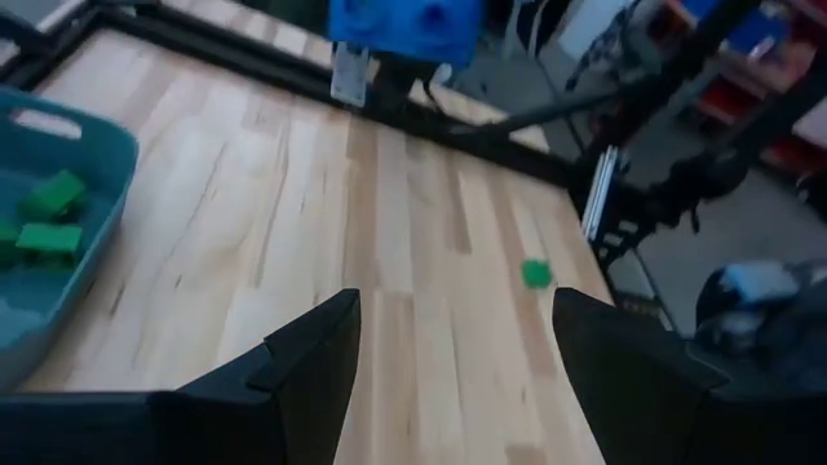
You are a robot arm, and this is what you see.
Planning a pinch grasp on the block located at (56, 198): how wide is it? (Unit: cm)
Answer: 2.9 cm
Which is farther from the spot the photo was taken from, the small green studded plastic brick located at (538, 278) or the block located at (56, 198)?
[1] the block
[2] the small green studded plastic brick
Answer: [2]
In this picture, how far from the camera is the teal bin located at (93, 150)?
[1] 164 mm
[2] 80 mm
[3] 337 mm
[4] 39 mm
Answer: [3]
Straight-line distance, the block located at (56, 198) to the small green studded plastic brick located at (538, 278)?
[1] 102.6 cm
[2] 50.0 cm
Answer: [2]
